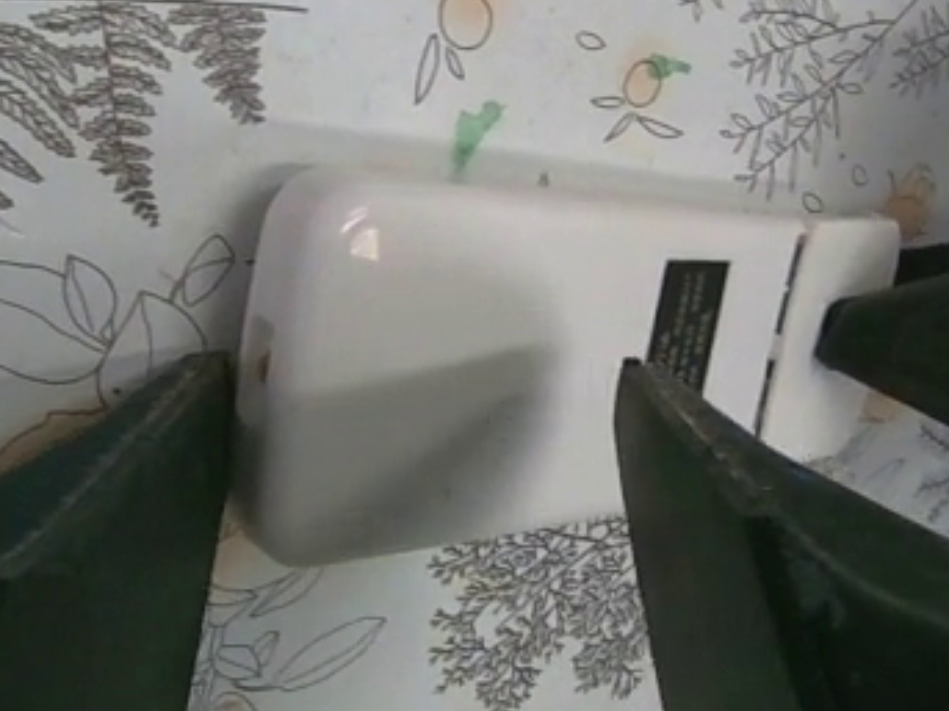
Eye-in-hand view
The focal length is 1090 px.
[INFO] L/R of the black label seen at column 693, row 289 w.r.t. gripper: Right.
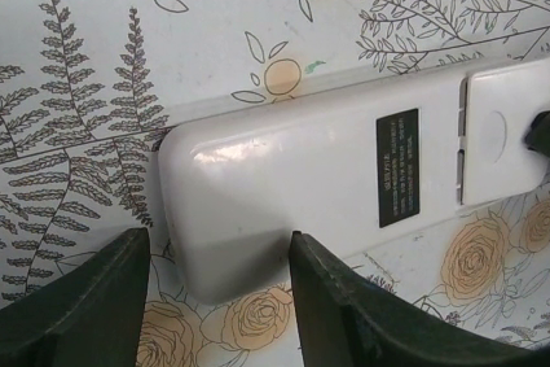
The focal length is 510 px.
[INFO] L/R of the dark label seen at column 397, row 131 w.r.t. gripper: Right.
